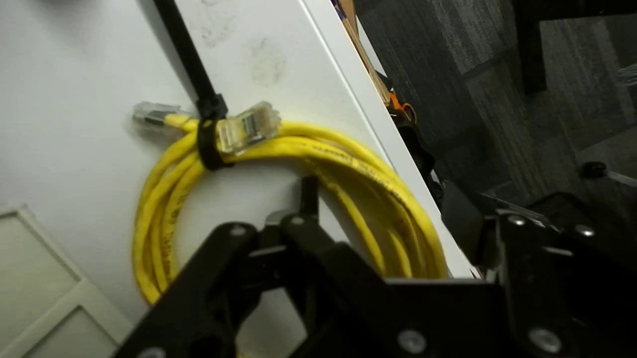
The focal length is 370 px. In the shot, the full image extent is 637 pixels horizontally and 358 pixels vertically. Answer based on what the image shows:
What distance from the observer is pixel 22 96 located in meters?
0.144

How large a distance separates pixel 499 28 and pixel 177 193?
1.569m

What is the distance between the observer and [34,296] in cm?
13.7

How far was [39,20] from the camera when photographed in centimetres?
14.0

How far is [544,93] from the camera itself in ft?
4.825

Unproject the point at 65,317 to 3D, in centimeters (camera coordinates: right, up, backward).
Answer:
(-10.1, -5.4, -14.5)

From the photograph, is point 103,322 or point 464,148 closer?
point 103,322

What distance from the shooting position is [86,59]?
14.6 centimetres

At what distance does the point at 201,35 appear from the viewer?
0.479ft

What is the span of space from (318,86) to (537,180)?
1737mm

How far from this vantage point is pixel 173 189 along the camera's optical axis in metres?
0.154

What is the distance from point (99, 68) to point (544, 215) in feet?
5.674

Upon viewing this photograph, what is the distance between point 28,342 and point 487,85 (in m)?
1.621

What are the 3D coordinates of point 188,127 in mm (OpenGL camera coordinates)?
(-54, 22, -150)

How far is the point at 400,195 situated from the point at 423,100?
1.472 meters

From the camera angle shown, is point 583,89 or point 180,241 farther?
point 583,89

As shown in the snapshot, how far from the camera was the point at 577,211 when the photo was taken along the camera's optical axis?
142.9 cm

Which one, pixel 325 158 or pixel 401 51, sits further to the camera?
pixel 401 51

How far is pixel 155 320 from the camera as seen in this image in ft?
0.258

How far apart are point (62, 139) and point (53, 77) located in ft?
0.080

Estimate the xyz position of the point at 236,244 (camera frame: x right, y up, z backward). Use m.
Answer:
(-0.024, -0.019, -0.106)
